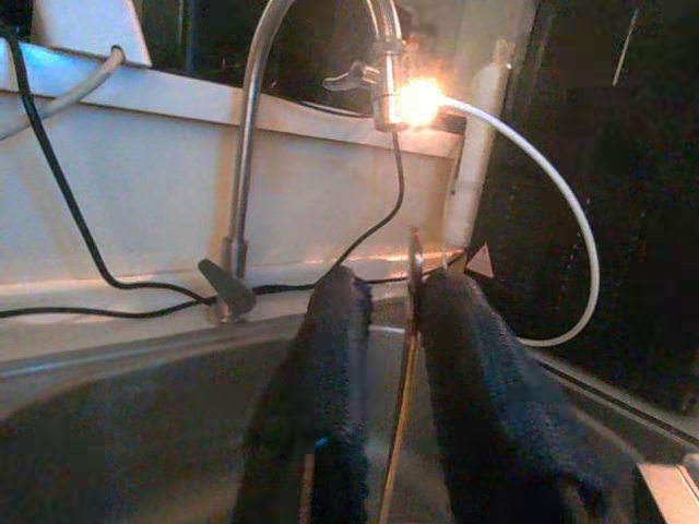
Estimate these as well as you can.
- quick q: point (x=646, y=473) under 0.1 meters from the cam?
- Yes
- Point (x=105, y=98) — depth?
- 0.354 meters
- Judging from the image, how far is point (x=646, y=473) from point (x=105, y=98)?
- 0.414 meters
